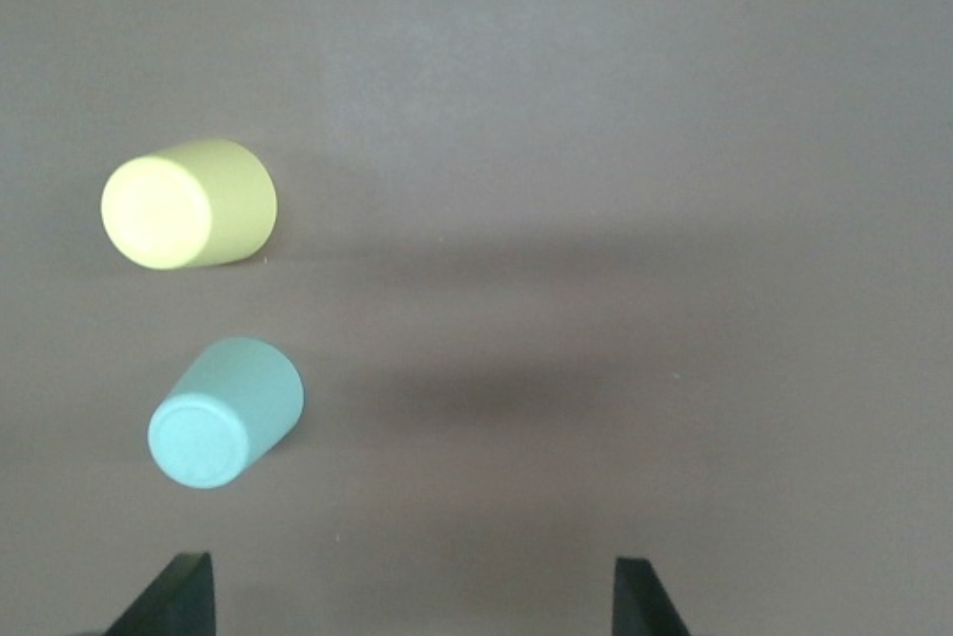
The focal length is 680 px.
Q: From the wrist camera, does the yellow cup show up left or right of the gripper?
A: Left
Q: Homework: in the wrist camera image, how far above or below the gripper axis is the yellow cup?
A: 9.9cm up
